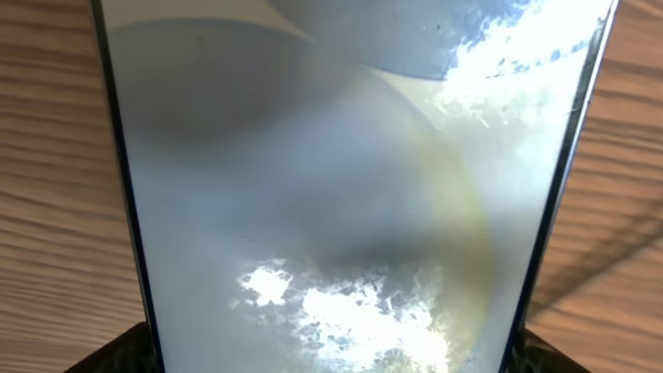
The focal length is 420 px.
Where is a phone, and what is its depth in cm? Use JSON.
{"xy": [347, 100], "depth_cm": 6.7}
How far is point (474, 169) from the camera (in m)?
0.071
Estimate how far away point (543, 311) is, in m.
0.204
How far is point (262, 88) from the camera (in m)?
0.066
